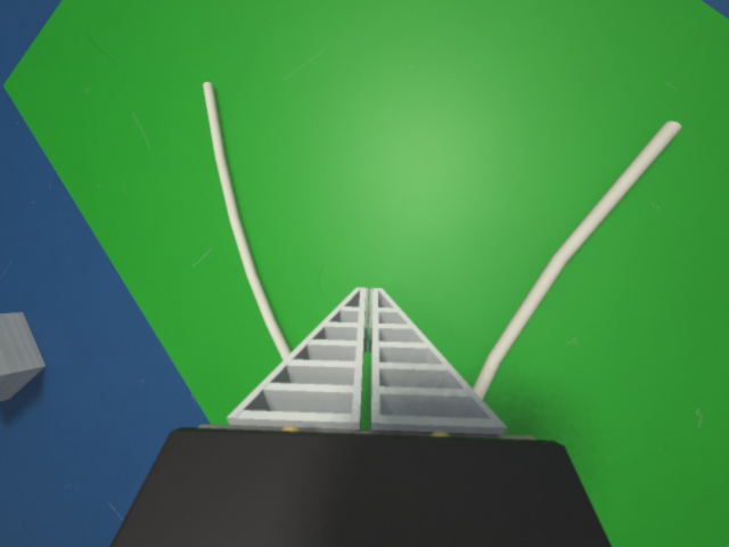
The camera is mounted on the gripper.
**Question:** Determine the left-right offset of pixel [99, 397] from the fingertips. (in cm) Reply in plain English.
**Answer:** Laterally, pixel [99, 397] lies away from the gripper tips by 19.1 centimeters left.

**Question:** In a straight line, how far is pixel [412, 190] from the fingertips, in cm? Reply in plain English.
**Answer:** The gap between the jaw tips and pixel [412, 190] is about 6.9 centimeters.

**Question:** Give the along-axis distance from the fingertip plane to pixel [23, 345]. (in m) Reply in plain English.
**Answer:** The forward offset of pixel [23, 345] from the gripper's fingertips along the gripper's pointing direction is 0.047 meters.

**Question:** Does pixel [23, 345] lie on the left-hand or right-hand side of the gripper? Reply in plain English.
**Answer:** Relative to the gripper, pixel [23, 345] is on the left.

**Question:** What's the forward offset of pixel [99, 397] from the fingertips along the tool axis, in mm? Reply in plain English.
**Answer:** Along where the gripper points, the separation between its tips and pixel [99, 397] is 20 millimeters.

